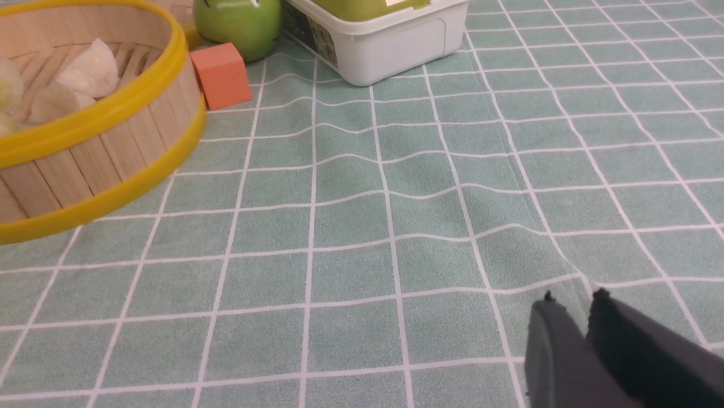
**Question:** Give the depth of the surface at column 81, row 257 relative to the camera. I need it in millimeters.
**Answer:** About 304 mm

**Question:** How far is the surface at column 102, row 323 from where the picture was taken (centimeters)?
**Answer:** About 27 cm

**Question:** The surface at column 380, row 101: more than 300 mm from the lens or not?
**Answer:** Yep

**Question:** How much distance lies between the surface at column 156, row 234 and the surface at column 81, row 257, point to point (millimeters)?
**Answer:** About 43 mm

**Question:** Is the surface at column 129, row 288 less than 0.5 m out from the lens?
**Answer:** Yep

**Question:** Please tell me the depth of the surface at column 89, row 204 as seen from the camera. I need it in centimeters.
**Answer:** About 32 cm

